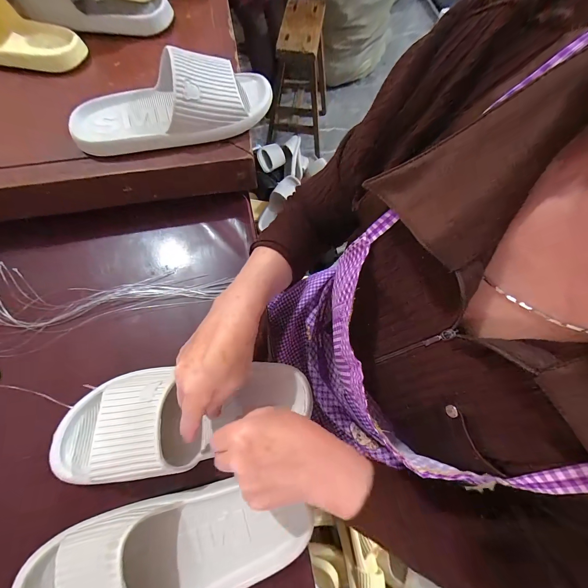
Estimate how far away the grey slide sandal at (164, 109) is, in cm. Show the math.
Endpoints: (68, 122), (272, 92)
Actual size ~ 27.8 cm
Apparent size = sqrt((272 - 68)**2 + (122 - 92)**2) = 206 px
Focal length ~ 280 px
Distance = focal length * actual size / apparent size = 280 * 27.8 / 206 = 37.8 cm
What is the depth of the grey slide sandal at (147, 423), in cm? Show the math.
Endpoints: (51, 441), (312, 397)
Actual size ~ 29.9 cm
Apparent size = sqrt((312 - 51)**2 + (441 - 397)**2) = 265 px
Distance = focal length * actual size / apparent size = 280 * 29.9 / 265 = 31.6 cm
